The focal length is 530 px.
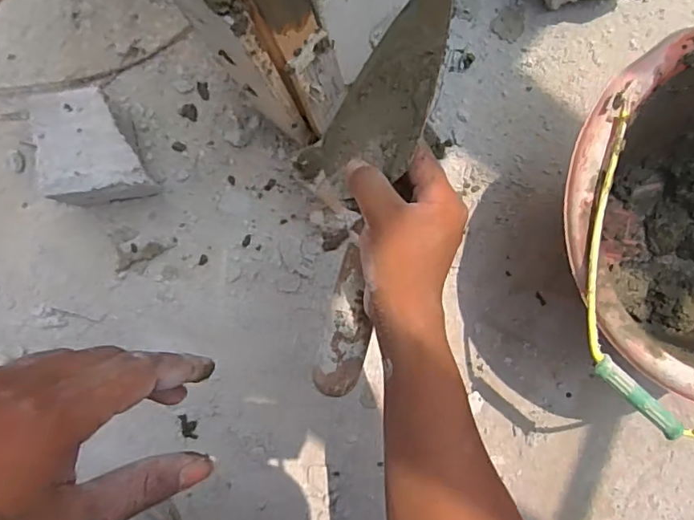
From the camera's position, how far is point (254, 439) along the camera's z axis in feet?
1.85

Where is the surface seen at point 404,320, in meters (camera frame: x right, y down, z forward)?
(0.036, 0.036, 0.315)

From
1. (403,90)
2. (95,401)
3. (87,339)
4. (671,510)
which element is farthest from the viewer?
(87,339)

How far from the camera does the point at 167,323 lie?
58.7 cm

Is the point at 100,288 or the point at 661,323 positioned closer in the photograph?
the point at 661,323

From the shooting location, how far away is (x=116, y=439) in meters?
0.58

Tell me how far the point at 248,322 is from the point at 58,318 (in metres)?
0.19

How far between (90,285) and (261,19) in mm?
360

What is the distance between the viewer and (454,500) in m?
0.30

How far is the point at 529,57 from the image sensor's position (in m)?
0.58

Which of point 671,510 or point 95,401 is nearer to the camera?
point 95,401

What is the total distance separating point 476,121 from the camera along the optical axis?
0.57 metres

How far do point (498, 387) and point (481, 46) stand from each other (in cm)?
37.8

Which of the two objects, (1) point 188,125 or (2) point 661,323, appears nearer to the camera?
(2) point 661,323

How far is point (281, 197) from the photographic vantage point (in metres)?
0.59

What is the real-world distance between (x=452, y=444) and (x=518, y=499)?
0.28 metres

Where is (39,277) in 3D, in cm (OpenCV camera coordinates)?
(-30.4, 1.9, 62.1)

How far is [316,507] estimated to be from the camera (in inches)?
21.16

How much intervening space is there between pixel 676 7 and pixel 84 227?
70.3 centimetres

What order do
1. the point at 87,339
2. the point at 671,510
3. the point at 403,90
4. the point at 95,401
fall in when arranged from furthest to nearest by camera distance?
1. the point at 87,339
2. the point at 671,510
3. the point at 403,90
4. the point at 95,401

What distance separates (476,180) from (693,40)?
9.81 inches

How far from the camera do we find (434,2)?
35.0 centimetres

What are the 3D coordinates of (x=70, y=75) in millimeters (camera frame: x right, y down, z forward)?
(-285, -196, 646)
